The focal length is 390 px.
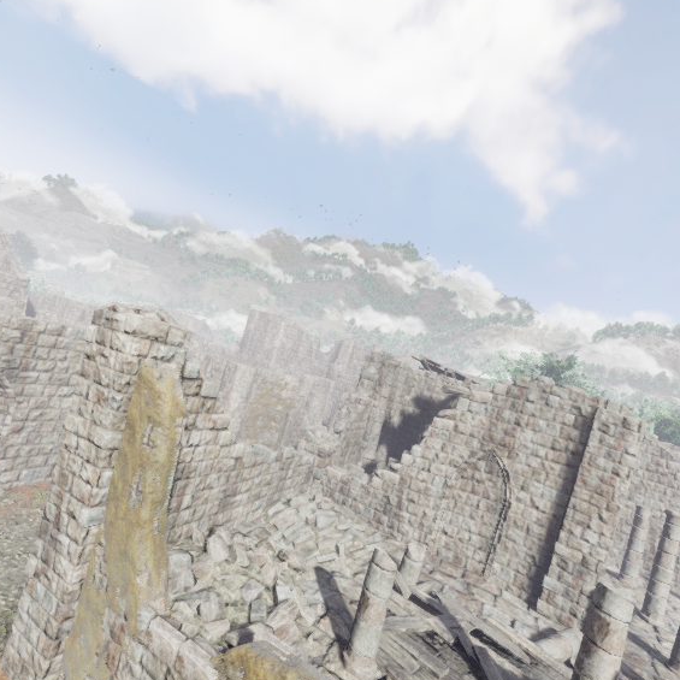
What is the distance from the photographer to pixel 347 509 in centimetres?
1417

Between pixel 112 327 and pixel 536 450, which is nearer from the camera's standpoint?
pixel 112 327

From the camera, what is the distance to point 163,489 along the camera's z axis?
7051 mm

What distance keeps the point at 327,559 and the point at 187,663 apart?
582 centimetres

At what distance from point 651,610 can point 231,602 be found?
1497 centimetres

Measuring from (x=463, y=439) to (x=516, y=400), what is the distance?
230 cm

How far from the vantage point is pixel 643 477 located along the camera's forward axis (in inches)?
761

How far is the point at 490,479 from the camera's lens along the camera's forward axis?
13.4 meters

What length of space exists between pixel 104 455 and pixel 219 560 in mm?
3745

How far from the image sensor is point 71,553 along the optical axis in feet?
22.8

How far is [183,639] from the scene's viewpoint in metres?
6.02

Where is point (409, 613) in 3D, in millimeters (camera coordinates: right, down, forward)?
(1750, 6885, 9486)

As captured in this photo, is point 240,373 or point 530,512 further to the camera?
point 240,373

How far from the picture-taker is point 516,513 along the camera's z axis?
41.7 ft

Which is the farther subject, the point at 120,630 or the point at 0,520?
the point at 0,520

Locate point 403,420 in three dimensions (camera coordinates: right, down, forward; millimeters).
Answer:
(4131, 5330, 24859)

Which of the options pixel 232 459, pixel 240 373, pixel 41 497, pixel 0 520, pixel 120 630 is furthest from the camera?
pixel 240 373

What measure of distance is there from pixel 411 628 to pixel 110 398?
840 centimetres

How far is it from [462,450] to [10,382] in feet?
53.5

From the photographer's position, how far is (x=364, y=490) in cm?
1496

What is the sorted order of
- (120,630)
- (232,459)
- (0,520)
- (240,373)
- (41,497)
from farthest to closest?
(240,373) > (41,497) > (0,520) > (232,459) > (120,630)

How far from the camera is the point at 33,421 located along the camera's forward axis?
14395 millimetres

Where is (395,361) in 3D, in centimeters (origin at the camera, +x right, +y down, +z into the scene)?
(310, 131, 2158)
